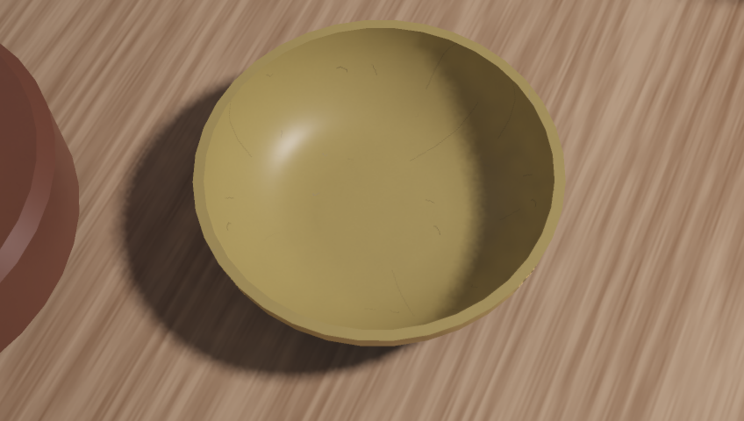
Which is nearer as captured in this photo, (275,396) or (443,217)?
(275,396)

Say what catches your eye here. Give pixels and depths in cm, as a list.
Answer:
- bowl [379,181]: 34.3 cm

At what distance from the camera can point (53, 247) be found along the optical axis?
12.60 inches

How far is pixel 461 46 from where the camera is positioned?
33.6cm

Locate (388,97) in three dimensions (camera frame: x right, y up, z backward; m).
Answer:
(0.005, 0.034, -0.351)

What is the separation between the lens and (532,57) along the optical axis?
0.368 metres

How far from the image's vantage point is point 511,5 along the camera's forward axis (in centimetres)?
37.8

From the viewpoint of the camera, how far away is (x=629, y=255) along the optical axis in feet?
1.094

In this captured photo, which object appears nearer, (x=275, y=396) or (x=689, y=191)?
(x=275, y=396)

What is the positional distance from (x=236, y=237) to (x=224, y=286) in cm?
1.8

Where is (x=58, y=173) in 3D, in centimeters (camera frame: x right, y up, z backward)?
(-8.7, 1.0, -31.9)

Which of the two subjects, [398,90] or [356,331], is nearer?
[356,331]

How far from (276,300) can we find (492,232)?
0.216 ft

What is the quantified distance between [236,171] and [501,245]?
7.9 centimetres

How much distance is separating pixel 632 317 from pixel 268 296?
0.335 feet

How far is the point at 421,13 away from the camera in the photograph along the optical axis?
1.238ft

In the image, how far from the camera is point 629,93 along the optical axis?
0.361 m

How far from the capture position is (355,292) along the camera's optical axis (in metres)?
0.325
